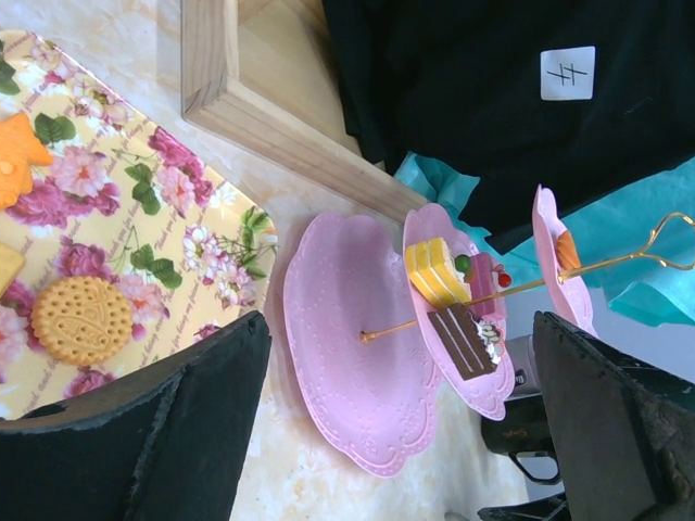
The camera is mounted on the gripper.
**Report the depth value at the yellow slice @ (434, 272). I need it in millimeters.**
It's 357 mm away.

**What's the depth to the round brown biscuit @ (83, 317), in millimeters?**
It's roughly 260 mm from the lens.

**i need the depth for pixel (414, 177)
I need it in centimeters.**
It's 60.8 cm away.

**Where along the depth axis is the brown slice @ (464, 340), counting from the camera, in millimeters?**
Depth: 378 mm.

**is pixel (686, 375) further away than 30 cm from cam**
yes

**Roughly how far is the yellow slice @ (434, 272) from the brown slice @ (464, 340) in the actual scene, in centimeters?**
6.6 cm or so.

